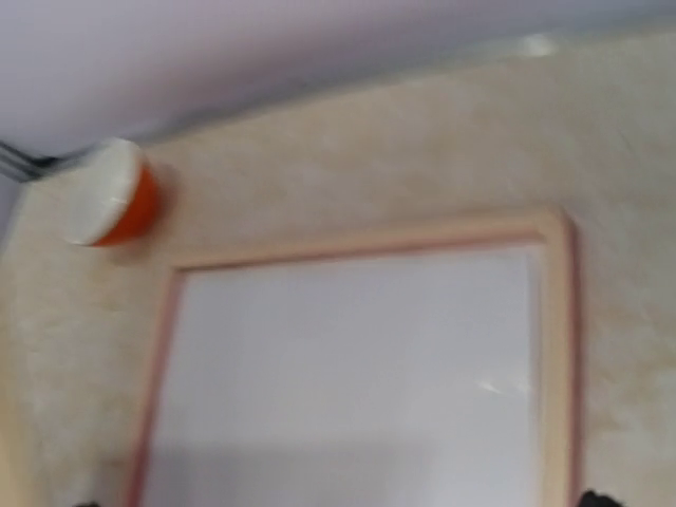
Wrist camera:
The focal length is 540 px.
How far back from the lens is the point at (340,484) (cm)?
31.7
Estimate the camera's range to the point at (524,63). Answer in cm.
36.7
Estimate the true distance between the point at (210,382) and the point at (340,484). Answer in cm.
14.0
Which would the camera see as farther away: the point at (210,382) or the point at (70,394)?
point at (70,394)
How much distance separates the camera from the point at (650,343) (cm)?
25.7
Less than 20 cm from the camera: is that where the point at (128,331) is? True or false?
false
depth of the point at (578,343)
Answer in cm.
27.8
